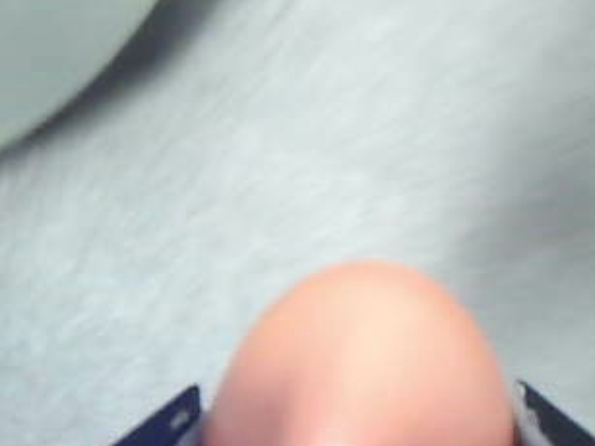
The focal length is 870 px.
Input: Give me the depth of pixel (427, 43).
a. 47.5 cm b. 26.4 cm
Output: b. 26.4 cm
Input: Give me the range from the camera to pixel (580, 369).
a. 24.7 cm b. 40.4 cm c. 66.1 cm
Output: a. 24.7 cm
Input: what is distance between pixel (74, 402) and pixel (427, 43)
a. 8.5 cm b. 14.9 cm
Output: b. 14.9 cm
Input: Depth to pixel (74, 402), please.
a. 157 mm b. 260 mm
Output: b. 260 mm
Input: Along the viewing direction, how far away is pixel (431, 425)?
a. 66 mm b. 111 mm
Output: b. 111 mm
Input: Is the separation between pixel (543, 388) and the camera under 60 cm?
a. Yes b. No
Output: a. Yes
